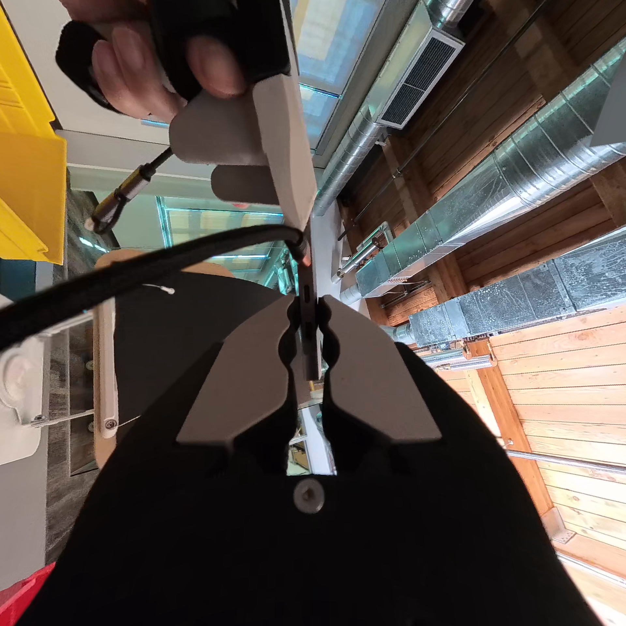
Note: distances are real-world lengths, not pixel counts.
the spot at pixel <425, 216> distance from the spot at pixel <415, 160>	4.2 ft.
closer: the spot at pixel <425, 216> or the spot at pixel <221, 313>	The spot at pixel <221, 313>.
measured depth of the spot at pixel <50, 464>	6.0 ft.
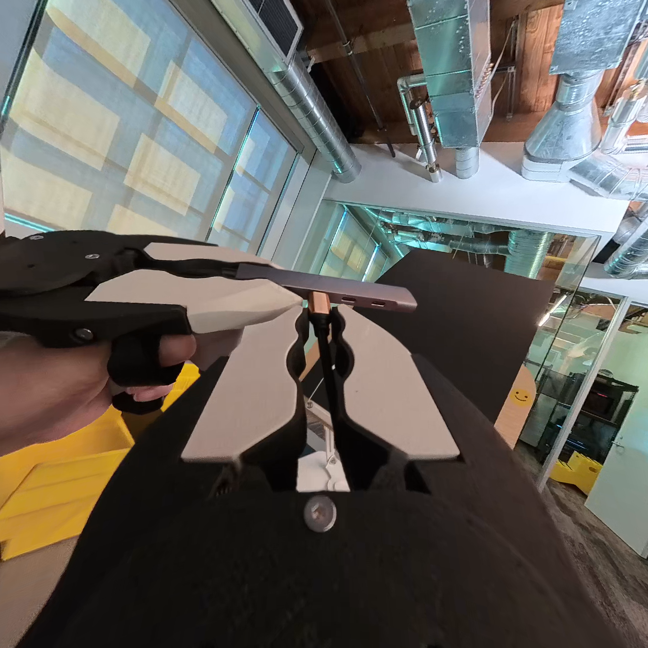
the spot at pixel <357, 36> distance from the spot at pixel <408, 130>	4.0 ft.
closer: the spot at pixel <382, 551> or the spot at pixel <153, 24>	The spot at pixel <382, 551>.
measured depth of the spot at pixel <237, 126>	9.5 ft.
